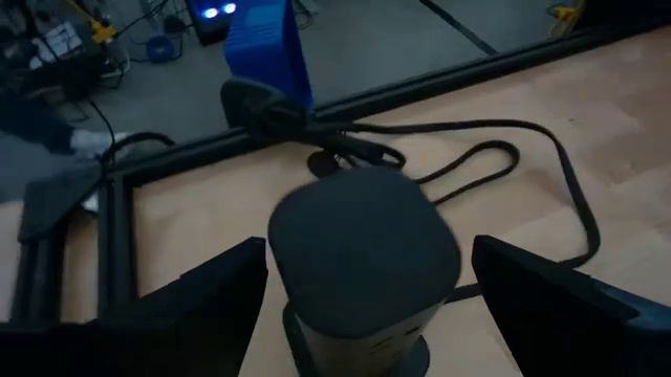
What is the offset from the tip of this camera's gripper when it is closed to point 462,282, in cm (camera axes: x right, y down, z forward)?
(8.6, 5.1, 15.1)

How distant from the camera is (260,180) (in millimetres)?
322

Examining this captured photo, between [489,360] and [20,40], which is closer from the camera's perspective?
[489,360]

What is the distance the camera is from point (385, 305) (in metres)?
0.086

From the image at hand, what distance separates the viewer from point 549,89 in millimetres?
397

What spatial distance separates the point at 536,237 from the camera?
0.283 m

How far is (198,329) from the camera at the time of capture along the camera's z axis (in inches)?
2.54

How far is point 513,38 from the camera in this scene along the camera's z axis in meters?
2.085

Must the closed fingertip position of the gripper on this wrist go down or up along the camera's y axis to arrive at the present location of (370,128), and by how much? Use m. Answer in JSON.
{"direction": "up", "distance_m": 0.085}

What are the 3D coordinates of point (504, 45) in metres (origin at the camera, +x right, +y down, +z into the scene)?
(1.008, -0.885, 2.035)

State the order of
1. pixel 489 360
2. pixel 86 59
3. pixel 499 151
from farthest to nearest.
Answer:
pixel 86 59 > pixel 499 151 > pixel 489 360

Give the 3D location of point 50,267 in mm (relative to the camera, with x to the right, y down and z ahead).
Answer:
(-215, 57, 252)

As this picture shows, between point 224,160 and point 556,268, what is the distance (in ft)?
1.014

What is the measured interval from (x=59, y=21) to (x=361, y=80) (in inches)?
70.31

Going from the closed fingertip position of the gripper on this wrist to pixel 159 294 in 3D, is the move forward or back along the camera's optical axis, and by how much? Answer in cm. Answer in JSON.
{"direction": "back", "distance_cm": 4.2}

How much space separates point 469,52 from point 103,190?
84.55 inches

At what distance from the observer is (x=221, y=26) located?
2181 mm

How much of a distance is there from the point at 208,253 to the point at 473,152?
26.2 centimetres

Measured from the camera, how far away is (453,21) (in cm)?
221.3

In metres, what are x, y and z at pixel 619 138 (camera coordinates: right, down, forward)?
(0.291, -0.055, 0.348)

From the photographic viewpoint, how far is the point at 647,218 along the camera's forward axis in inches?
11.48

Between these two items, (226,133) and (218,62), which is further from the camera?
(218,62)

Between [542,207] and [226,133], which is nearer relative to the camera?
[542,207]

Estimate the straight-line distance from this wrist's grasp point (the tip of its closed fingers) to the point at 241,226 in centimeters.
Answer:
20.5

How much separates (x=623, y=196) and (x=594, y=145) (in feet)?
0.210

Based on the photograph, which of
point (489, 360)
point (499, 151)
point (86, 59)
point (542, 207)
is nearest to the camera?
point (489, 360)

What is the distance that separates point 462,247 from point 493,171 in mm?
92
